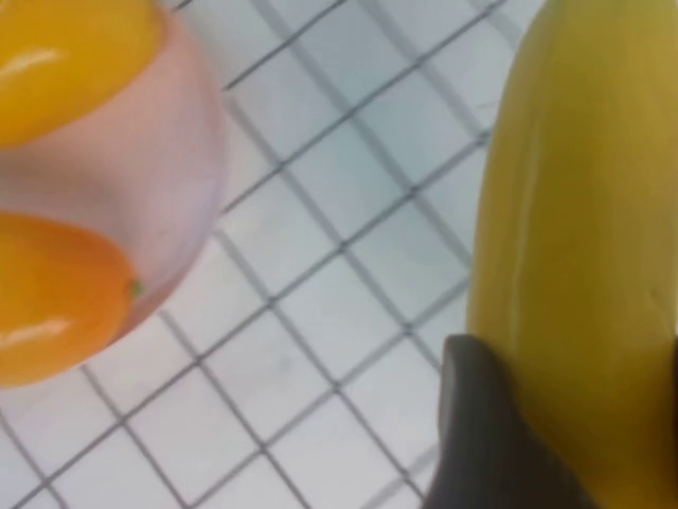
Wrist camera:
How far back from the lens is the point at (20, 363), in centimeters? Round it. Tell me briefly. Measured from the camera, the point at (20, 363) is 24 cm away.
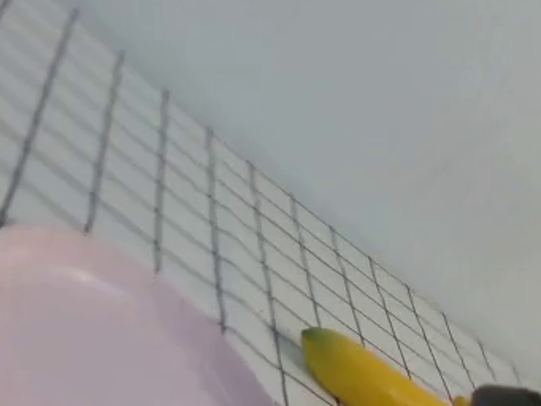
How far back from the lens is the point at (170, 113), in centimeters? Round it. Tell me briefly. Measured from the camera, the point at (170, 113) is 74 cm away.
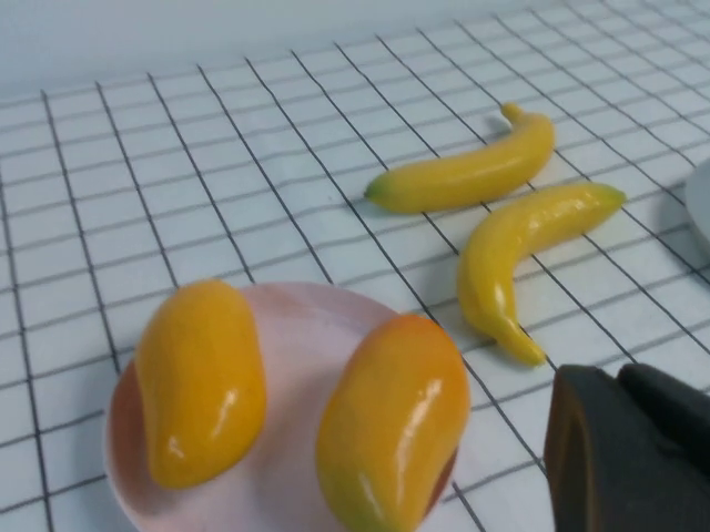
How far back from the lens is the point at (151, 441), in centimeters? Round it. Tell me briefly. Measured from the camera, the point at (151, 441) is 31 cm away.
